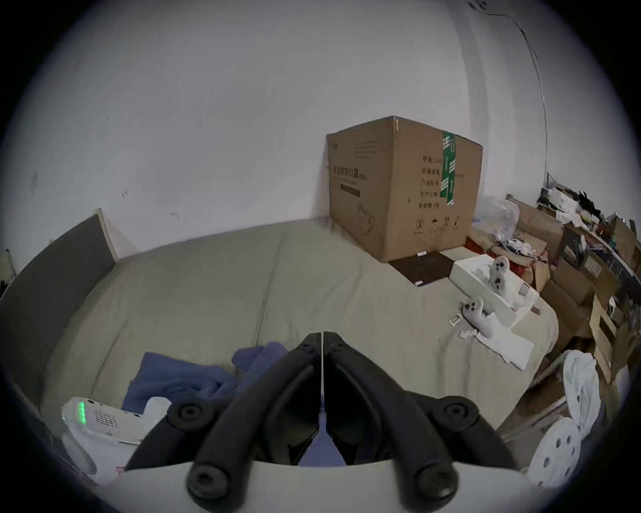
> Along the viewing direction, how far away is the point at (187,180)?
The point at (187,180) sits about 81.0 cm away.
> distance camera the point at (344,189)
Depth: 86.8 cm.
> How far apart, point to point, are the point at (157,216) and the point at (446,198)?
The distance is about 145.3 cm.
